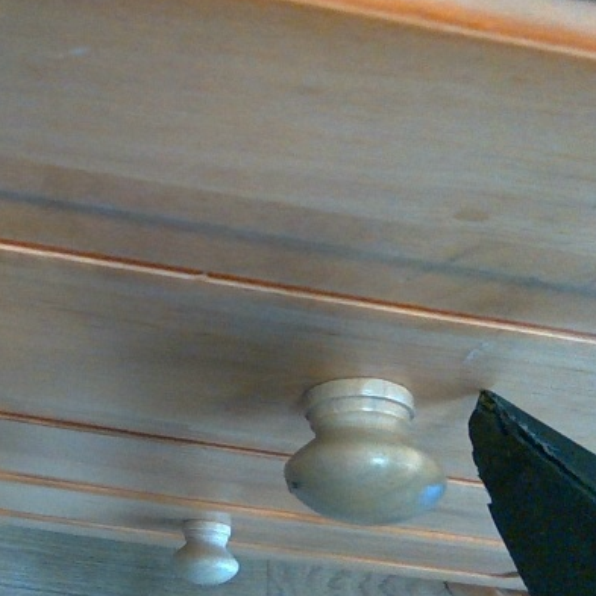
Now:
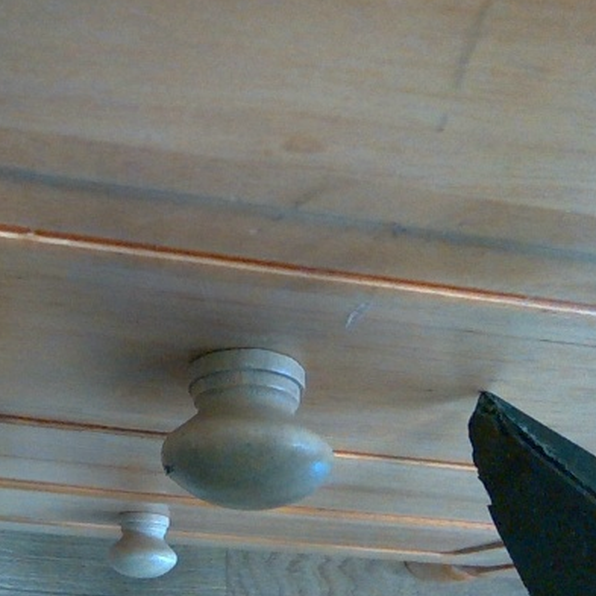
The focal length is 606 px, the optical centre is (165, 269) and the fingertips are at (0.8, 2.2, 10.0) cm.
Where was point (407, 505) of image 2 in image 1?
[468, 525]
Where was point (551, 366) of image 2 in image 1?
out of view
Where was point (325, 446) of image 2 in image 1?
[439, 471]
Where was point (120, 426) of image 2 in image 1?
[219, 443]
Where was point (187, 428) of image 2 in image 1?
[311, 448]
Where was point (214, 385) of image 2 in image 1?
[335, 410]
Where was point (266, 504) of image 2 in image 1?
[379, 522]
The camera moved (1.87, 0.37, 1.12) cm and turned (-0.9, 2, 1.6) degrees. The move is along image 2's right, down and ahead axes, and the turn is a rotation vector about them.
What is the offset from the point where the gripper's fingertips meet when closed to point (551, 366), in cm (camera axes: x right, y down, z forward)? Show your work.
In image 1: out of view, so can't triangulate
Estimated depth ≈ 9.1 cm
Right of the camera = (x - centre x) × depth / focal length = (551 - 165) × 9.1 / 606 = 5.8 cm
Down from the camera = (y - centre y) × depth / focal length = (366 - 269) × 9.1 / 606 = 1.5 cm
From the fingertips = (right, down, depth) - fingertips = (5.8, 1.5, 9.1) - (0.8, 2.2, 10.0) = (5.0, -0.7, -0.9) cm
Is that point where the fingertips would close? no
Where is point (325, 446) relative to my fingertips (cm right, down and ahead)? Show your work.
In image 1: (439, 471)
Lens distortion: small
Corrected for the turn = (439, 471) rotated by (0.9, -2, -1.6) degrees = (418, 450)
Shift in x = 418 - 325 = 93 px
Pixels from centre = 418 - 165 = 253 px
Depth = (focal length × move right - pixels from centre × move ahead) / shift = (606 × 1.87 - 253 × 1.12) / 93 = (1133.22 - 283.36) / 93 = 849.86 / 93 = 9.1 cm
Right of the camera = (x - centre x) × depth / focal length = (325 - 165) × 9.1 / 606 = 2.4 cm
Down from the camera = (y - centre y) × depth / focal length = (446 - 269) × 9.1 / 606 = 2.7 cm
From the fingertips = (right, down, depth) - fingertips = (2.4, 2.7, 9.1) - (0.8, 2.2, 10.0) = (1.6, 0.5, -0.9) cm
Is that point where the fingertips would close? yes
